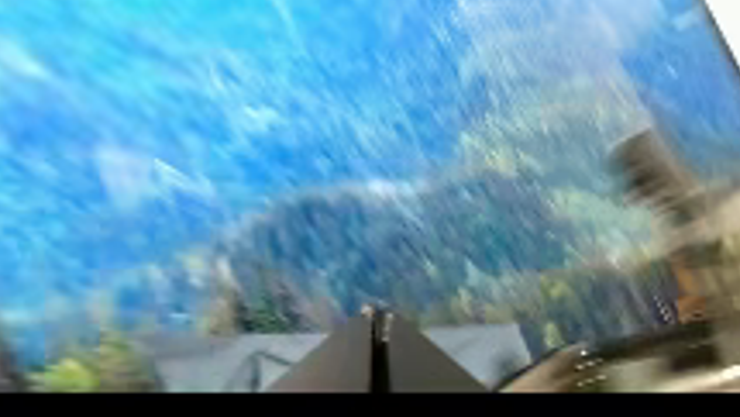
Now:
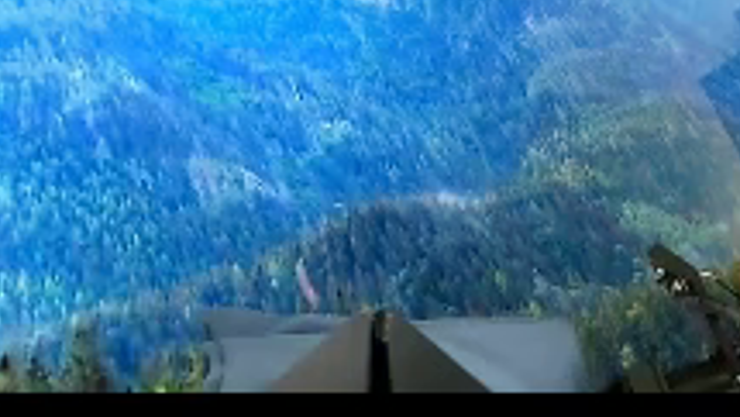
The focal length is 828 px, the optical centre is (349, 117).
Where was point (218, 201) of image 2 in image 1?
[132, 197]
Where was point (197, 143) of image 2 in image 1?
[107, 133]
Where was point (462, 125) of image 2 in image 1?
[394, 111]
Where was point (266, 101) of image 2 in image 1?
[183, 87]
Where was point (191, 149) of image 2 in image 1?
[100, 141]
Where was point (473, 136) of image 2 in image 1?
[405, 122]
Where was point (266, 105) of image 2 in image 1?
[183, 91]
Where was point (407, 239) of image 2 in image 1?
[337, 231]
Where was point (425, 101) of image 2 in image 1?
[354, 86]
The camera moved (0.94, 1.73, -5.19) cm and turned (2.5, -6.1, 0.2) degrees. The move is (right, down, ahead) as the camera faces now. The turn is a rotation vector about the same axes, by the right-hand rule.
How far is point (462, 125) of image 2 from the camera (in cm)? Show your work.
Match in image 1: (394, 111)
Lens distortion: small
With the camera's turn undone = (394, 111) rotated by (-2.5, 6.1, -0.2) degrees = (483, 147)
Parallax in y = 147 - 125 = 22 px
Pixels from centre = 147 - 117 = 30 px
Depth = (focal length * move down - pixels from centre * move ahead) / parallax = (828 * 1.73 - 30 * (-5.19)) / 22 = (1432.44 - (-155.7)) / 22 = 1588.14 / 22 = 72.2 cm
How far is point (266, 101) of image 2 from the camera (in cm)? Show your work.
Match in image 1: (183, 87)
Lens distortion: small
With the camera's turn undone = (183, 87) rotated by (-2.5, 6.1, -0.2) degrees = (273, 124)
Parallax in y = 124 - 101 = 23 px
Pixels from centre = 124 - 117 = 7 px
Depth = (focal length * move down - pixels from centre * move ahead) / parallax = (828 * 1.73 - 7 * (-5.19)) / 23 = (1432.44 - (-36.33)) / 23 = 1468.77 / 23 = 63.9 cm
